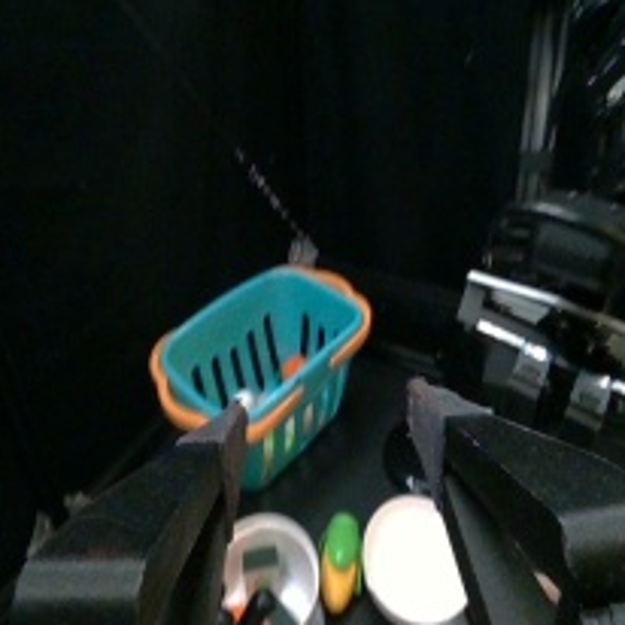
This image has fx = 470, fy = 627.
I'm wondering how far the surface at (474, 577) is from the surface at (402, 317). Don't use digits. -> seventy-six centimetres
From where the camera is, is the surface at (141, 447) the more distant one compared to the surface at (314, 104)? (Y/N) -> N
Is the surface at (474, 577) more in the foreground than the surface at (356, 156)? (Y/N) -> Y
Quick one: how much further out is the surface at (471, 201) than the surface at (602, 502)? Don't use digits. -> seventy-six centimetres
